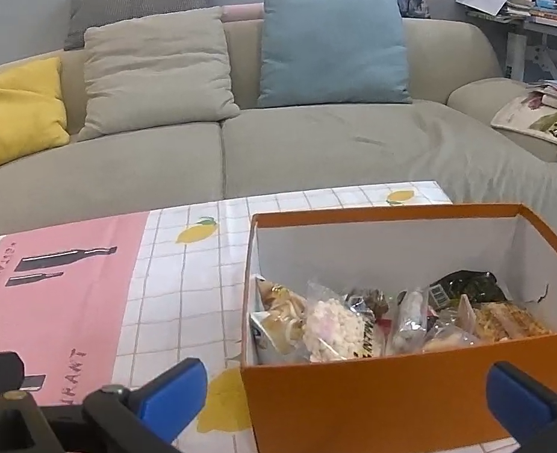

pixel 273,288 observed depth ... 41 centimetres
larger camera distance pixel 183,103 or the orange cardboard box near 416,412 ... pixel 183,103
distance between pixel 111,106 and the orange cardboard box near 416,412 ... 112 centimetres
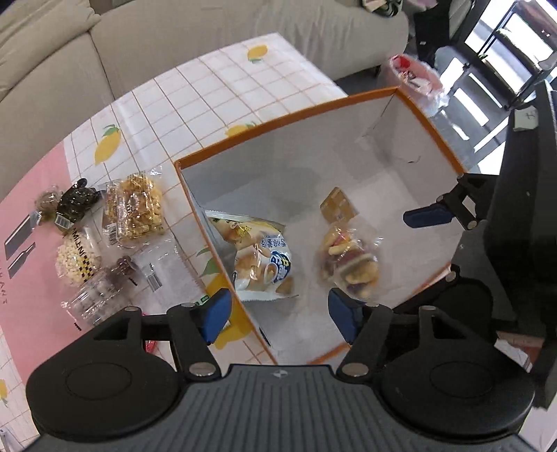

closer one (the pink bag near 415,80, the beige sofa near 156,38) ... the beige sofa
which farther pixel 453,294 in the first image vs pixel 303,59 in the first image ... pixel 303,59 in the first image
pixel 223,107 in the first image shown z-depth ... 121 centimetres
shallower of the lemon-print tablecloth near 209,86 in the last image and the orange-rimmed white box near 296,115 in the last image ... the orange-rimmed white box
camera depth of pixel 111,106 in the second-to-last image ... 115 centimetres
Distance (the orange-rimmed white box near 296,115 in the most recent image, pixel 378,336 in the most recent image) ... 23 centimetres
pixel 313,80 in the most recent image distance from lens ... 42 centimetres
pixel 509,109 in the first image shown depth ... 115 centimetres
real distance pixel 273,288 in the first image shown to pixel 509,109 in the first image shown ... 107 centimetres
